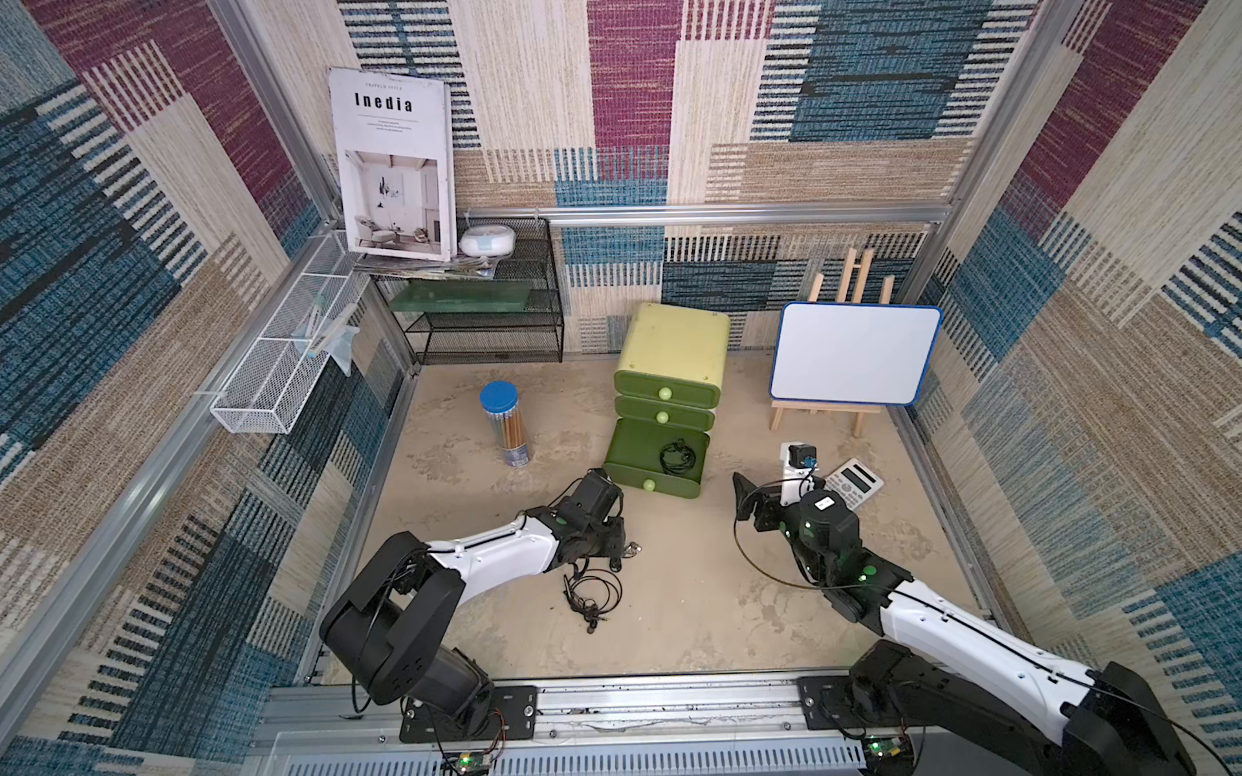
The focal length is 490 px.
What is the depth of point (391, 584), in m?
0.46
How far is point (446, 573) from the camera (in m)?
0.47
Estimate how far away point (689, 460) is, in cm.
102.2
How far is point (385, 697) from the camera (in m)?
0.43
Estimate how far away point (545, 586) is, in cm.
87.4
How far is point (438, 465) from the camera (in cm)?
104.3
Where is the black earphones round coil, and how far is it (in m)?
(676, 456), 1.033 m
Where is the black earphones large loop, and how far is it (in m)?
(663, 452), 1.035 m
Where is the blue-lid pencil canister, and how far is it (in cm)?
(499, 399), 88.7 cm
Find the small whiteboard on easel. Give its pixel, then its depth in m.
(830, 356), 0.996 m
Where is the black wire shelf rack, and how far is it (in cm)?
(513, 315), 116.8 cm
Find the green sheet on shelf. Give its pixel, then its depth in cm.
(412, 298), 102.2 cm
